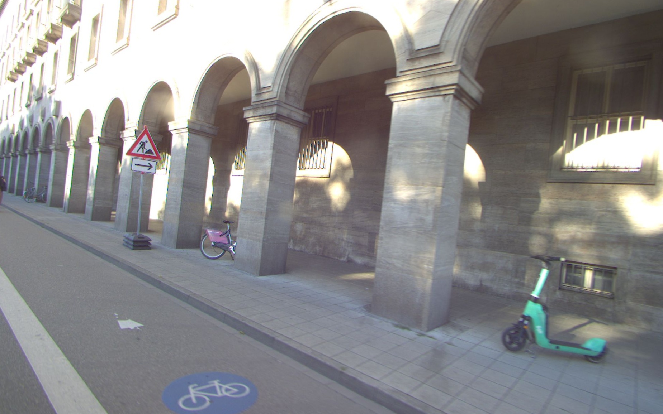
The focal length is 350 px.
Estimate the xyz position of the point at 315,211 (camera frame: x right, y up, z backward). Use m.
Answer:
(-0.49, -0.13, -10.92)

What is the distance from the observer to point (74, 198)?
16.8 m

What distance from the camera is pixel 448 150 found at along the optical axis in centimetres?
475

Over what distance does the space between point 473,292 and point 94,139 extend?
15.1 m

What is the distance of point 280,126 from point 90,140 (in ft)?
38.6

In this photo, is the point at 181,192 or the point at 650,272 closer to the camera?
the point at 650,272

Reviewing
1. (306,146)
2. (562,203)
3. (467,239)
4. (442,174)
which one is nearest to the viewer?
(442,174)

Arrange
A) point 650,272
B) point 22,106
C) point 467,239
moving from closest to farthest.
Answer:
1. point 650,272
2. point 467,239
3. point 22,106

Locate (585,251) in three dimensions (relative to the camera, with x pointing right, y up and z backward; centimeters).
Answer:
(462, -77, -645)

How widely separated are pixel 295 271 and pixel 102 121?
1147cm

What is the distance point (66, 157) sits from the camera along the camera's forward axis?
1942 centimetres

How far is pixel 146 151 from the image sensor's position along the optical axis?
895 cm

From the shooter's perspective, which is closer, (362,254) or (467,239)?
(467,239)

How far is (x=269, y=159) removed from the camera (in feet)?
23.3

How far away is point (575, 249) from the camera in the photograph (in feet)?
21.5

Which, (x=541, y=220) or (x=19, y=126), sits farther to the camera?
(x=19, y=126)

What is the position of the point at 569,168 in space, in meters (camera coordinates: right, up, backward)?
(4.50, 0.69, -6.75)

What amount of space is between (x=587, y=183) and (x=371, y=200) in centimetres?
474

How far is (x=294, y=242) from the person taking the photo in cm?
1132

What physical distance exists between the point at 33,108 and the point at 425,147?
2935 centimetres

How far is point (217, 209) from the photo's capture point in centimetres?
1457

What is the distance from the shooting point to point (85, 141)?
16.9 metres

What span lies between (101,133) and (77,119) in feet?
11.5
